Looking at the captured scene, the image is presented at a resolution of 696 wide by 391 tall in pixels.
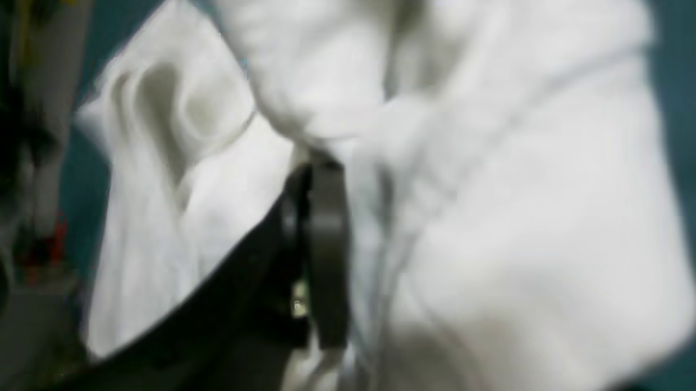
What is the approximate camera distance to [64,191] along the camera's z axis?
634 millimetres

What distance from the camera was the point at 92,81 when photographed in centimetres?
57.9

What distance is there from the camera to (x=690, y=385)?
0.349 feet

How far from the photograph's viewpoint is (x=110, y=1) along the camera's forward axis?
1.833ft

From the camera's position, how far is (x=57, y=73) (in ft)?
2.481

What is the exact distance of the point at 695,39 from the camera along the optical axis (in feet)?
0.393

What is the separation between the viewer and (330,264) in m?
0.092

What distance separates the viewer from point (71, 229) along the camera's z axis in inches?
23.24
